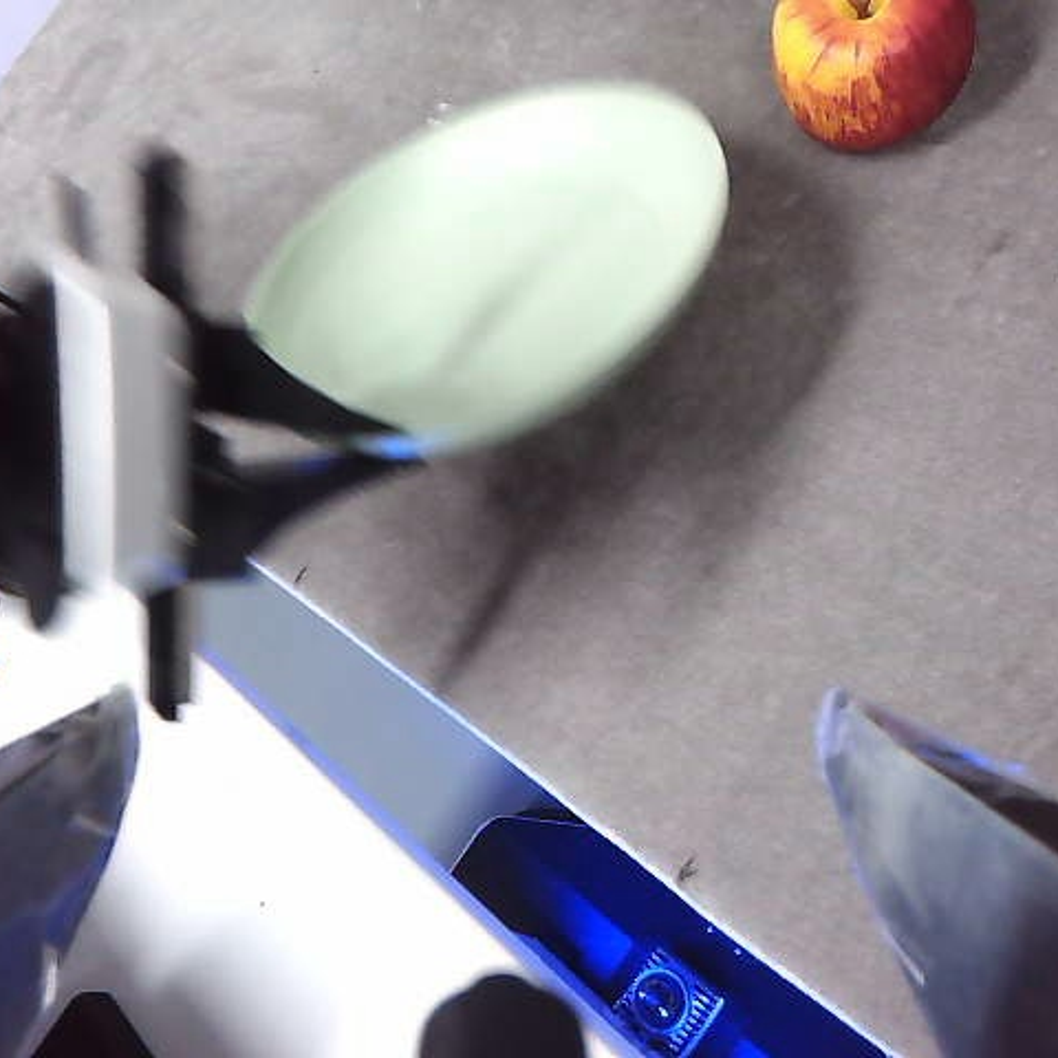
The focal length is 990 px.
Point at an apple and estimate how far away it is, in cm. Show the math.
Location: (876, 60)
Endpoints: (774, 76), (966, 76)
Apparent size = 966 - 774 = 192 px
Actual size ≈ 6.9 cm
Depth = focal length · actual size / apparent size = 990 · 6.9 / 192 = 35.6 cm
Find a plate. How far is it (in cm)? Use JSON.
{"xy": [492, 252], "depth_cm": 44.5}
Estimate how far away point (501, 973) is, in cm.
30.9
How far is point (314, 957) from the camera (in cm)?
38.3
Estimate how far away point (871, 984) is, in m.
0.298
